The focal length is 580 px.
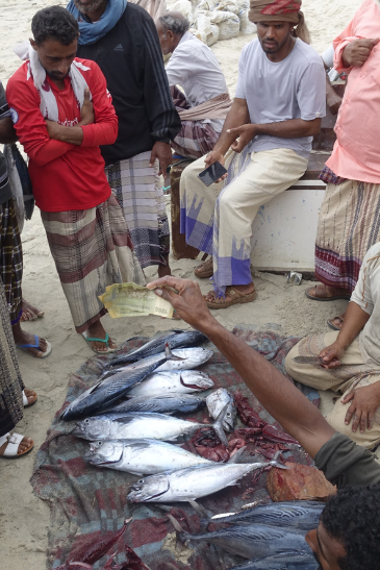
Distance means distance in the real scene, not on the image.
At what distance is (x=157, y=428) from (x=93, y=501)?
0.50m

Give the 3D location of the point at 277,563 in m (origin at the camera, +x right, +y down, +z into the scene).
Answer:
(0.35, 1.12, 2.33)

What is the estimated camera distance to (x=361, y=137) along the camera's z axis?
3598mm

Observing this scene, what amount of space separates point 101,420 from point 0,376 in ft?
1.94

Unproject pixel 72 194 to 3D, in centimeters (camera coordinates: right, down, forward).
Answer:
(-69, -53, 338)

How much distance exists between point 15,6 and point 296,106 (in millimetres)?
11558

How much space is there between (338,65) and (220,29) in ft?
21.0

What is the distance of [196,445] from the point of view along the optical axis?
3.11m

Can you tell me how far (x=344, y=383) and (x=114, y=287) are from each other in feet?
4.74

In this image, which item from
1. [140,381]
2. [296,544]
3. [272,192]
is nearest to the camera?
[296,544]

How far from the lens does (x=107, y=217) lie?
377 cm

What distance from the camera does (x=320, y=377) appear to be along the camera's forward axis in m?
3.40

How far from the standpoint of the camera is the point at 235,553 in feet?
8.22

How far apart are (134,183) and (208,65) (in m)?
1.30

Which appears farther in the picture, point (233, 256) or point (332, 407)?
point (233, 256)

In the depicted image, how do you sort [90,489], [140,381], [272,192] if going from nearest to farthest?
1. [90,489]
2. [140,381]
3. [272,192]

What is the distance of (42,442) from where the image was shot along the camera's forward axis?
3.25 m

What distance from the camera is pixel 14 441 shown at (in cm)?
317

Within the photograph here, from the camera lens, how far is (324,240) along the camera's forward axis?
13.1 feet

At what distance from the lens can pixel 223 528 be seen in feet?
8.37

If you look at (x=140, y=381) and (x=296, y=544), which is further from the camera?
(x=140, y=381)

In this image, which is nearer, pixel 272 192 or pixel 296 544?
pixel 296 544

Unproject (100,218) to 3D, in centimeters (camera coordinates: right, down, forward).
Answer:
(-58, -43, 372)
